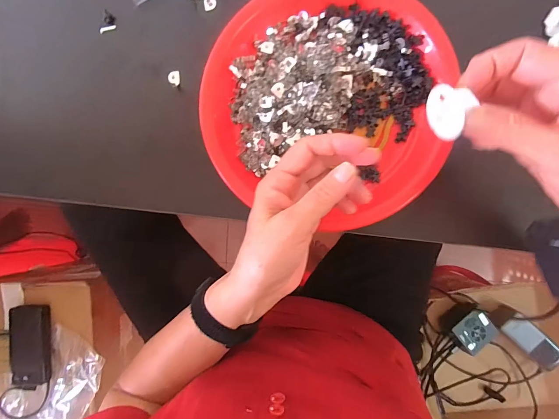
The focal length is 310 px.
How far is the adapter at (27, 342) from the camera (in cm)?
60.7
